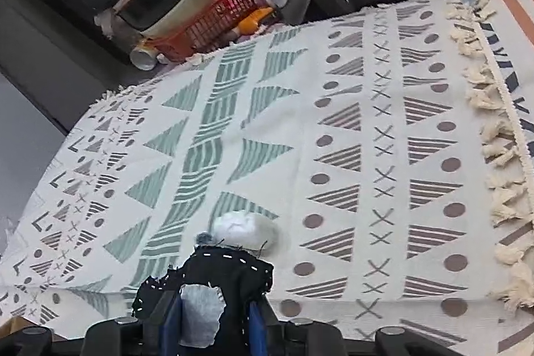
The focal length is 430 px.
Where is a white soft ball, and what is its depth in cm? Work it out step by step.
Pixel: (244, 229)
Edges: (212, 222), (277, 240)
Span in pixels = sqrt((277 - 212)**2 + (240 - 222)**2) = 67 px
Physical span ~ 5.8 cm
Depth = focal length * physical span / span in pixels = 430 * 5.8 / 67 = 37.2 cm
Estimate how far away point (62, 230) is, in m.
0.610
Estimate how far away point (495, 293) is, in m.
0.218
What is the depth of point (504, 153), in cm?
27.7
